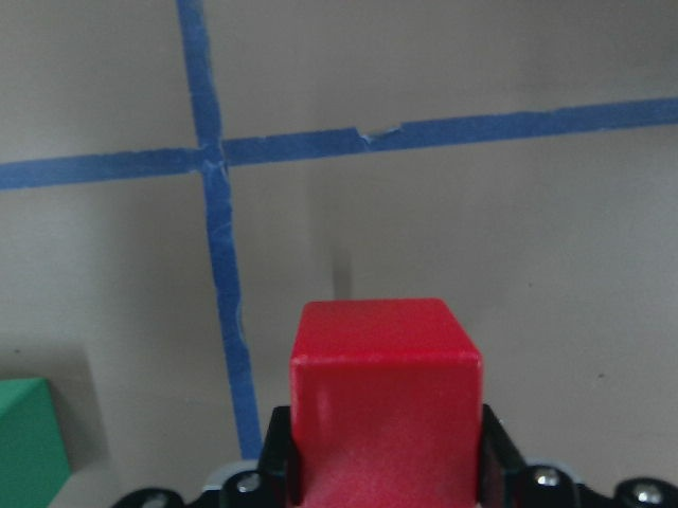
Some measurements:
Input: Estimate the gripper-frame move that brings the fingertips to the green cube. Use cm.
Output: Move 13.1 centimetres to the left, 2.6 centimetres down and 2.5 centimetres forward.
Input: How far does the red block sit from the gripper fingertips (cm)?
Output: About 3.9 centimetres straight-line.
